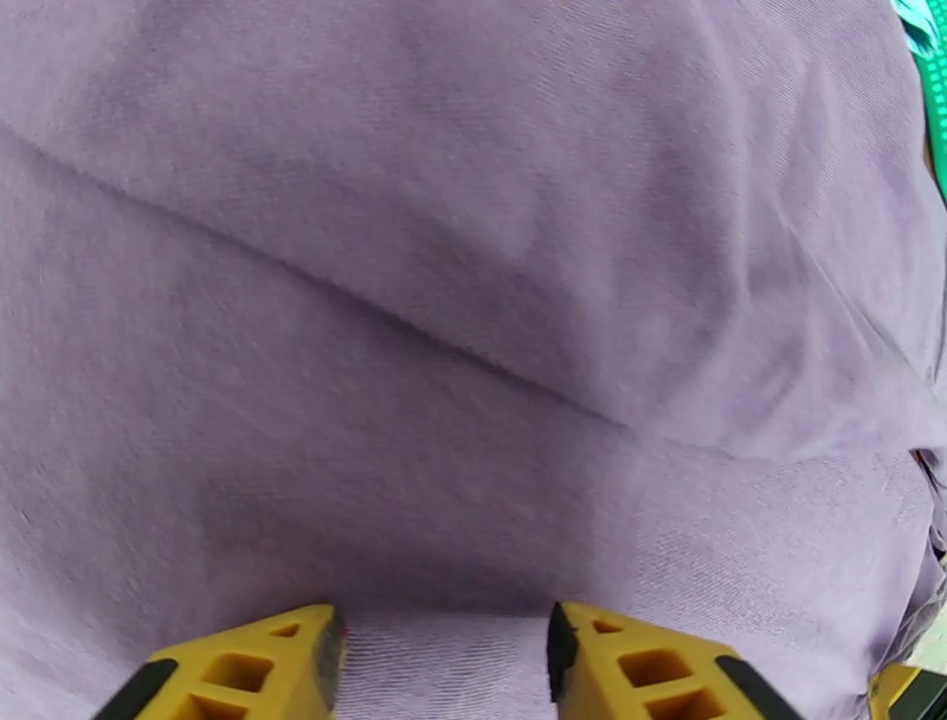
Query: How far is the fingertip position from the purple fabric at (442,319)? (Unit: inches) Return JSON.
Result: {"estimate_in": 2.3}
